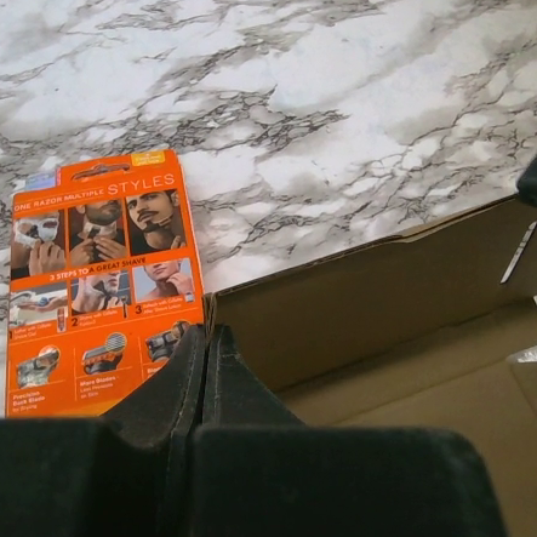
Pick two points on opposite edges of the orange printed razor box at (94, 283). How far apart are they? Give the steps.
Physical span ≈ 9.8 cm
Edge pixels: (11, 283), (200, 283)
Span in pixels = 200 - 11 = 189 px
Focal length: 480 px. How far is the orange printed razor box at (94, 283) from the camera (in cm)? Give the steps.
Distance from the camera = focal length · physical span / span in pixels = 480 · 9.8 / 189 = 24.9 cm
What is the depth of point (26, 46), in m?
0.379
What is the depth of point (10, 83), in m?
0.359
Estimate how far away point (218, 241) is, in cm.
27.9
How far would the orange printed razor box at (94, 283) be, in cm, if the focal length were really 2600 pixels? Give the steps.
Distance from the camera = focal length · physical span / span in pixels = 2600 · 9.8 / 189 = 134.8 cm
